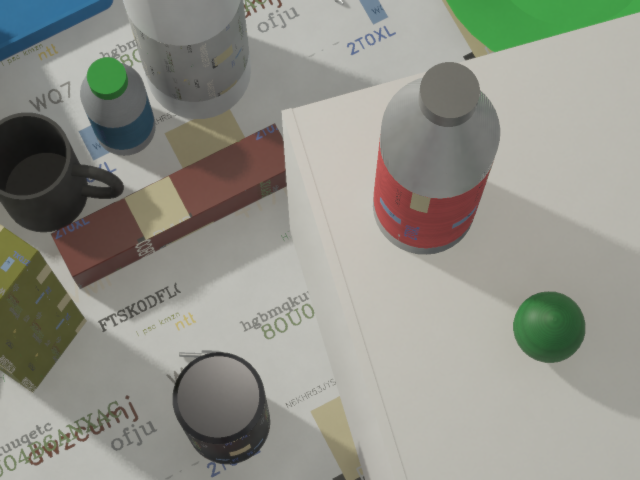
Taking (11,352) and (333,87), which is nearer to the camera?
(11,352)

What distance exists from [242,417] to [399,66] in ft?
1.180

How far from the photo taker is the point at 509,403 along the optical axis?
90.2 centimetres

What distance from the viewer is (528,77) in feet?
3.147

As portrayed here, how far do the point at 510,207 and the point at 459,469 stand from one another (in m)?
0.167

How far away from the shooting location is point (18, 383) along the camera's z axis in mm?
1188

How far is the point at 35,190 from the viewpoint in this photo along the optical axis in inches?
48.30

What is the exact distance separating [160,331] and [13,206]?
0.502 ft

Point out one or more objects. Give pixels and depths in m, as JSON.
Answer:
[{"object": "bottle", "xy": [434, 159], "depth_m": 0.781}, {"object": "box", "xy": [173, 207], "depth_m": 1.185}]

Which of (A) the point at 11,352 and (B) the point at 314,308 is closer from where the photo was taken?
(A) the point at 11,352

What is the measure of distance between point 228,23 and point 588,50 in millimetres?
279

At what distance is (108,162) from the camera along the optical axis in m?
1.238

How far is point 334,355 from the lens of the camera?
1112 millimetres

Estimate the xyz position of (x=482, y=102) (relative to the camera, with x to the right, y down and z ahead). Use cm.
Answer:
(8.5, -7.2, 78.7)

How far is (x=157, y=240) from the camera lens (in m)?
1.192

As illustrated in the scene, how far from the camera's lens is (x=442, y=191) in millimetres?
803

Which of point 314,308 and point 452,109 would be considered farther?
point 314,308

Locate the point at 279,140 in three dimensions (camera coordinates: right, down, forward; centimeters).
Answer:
(-3.2, -8.0, 120.0)
